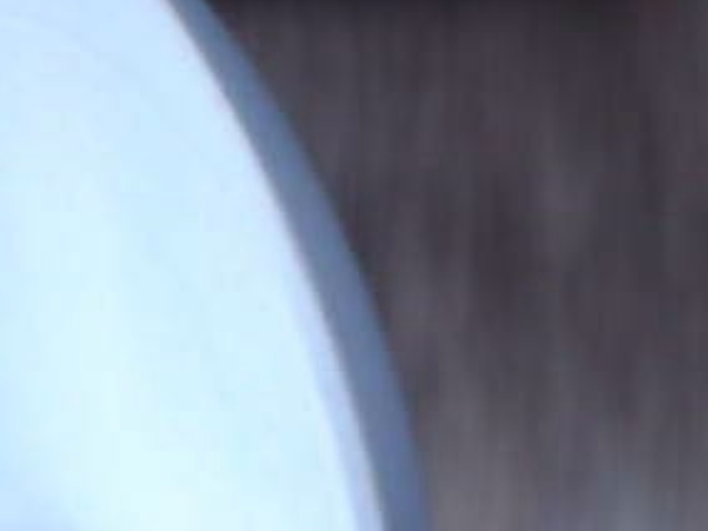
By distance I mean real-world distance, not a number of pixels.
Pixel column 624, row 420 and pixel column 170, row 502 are 2.6 inches apart.
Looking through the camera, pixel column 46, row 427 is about 6.7 inches away.
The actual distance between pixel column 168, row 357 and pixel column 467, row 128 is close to 2.4 inches.
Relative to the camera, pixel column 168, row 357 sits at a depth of 5.8 inches.
